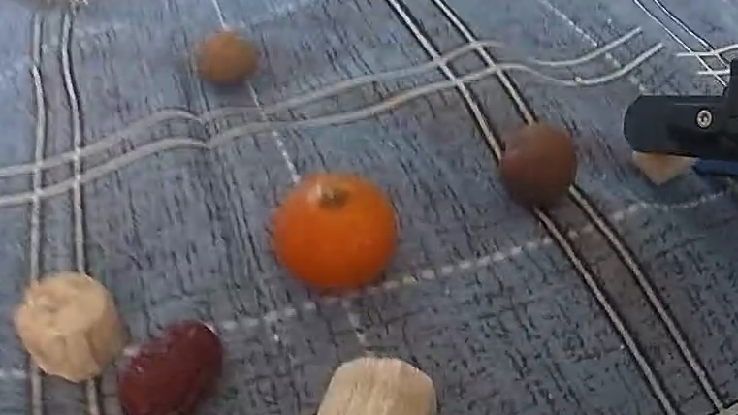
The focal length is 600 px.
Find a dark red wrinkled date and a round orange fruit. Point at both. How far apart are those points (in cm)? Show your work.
Dark red wrinkled date: pixel (171, 373), depth ≈ 13.2 cm
Round orange fruit: pixel (334, 231), depth ≈ 14.5 cm
Gap in the image plane ≈ 5.0 cm
Depth gap = 14.5 − 13.2 = 1.3 cm
Distance = √(gap in the image plane² + depth gap²) = √(5.0² + 1.3²) = 5.2 cm
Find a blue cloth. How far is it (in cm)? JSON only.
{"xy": [528, 360], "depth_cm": 14.6}
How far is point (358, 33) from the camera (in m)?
0.231
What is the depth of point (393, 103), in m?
0.205
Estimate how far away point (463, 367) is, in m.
0.145
